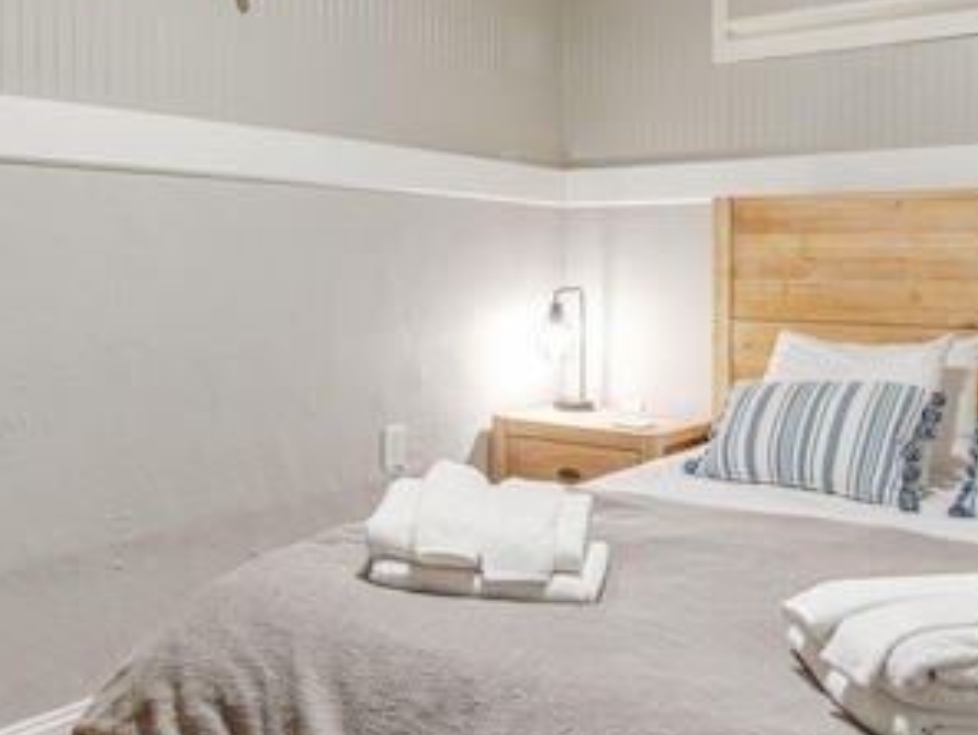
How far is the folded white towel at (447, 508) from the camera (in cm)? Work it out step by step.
Edge pixels: (450, 460), (450, 569)
Real size ≈ 17.4 cm
Apparent size = 569 − 460 = 109 px
Focal length ≈ 1080 px
Depth = focal length × real size ÷ apparent size = 1080 × 17.4 ÷ 109 = 172.4 cm
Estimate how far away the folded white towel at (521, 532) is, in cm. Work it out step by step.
Edge pixels: (521, 480), (521, 586)
Real size ≈ 16.7 cm
Apparent size = 586 − 480 = 106 px
Depth = focal length × real size ÷ apparent size = 1080 × 16.7 ÷ 106 = 170.2 cm
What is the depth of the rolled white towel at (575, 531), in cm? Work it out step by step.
Edge pixels: (577, 489), (569, 572)
Real size ≈ 13.5 cm
Apparent size = √((577 − 569)² + (572 − 489)²) = 83 px
Depth = focal length × real size ÷ apparent size = 1080 × 13.5 ÷ 83 = 175.7 cm
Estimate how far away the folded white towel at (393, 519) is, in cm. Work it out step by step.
Edge pixels: (398, 477), (387, 560)
Real size ≈ 13.5 cm
Apparent size = √((398 − 387)² + (560 − 477)²) = 84 px
Depth = focal length × real size ÷ apparent size = 1080 × 13.5 ÷ 84 = 173.6 cm
